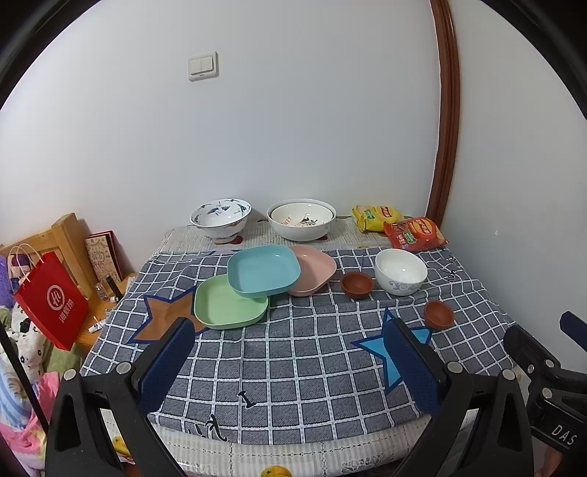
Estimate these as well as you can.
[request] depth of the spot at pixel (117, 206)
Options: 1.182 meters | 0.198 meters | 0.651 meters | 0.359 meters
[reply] 0.651 meters
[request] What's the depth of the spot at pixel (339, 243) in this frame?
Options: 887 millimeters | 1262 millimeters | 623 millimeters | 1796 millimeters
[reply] 623 millimeters
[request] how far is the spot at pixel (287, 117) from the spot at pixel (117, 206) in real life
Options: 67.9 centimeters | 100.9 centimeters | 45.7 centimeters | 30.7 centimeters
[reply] 67.9 centimeters
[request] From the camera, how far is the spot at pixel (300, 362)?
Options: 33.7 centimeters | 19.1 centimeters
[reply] 33.7 centimeters
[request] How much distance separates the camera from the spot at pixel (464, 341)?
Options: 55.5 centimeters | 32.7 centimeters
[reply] 32.7 centimeters
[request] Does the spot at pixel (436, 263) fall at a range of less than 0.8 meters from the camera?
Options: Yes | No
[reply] Yes
